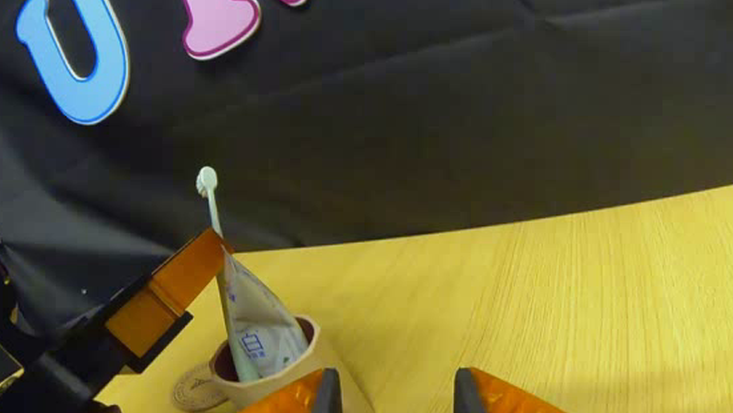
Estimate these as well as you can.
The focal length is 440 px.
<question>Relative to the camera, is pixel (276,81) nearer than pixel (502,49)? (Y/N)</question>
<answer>N</answer>
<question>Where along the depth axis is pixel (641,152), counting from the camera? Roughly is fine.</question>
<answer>Pixel (641,152) sits about 14 inches away.</answer>
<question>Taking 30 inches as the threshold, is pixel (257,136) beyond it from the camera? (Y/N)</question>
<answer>N</answer>
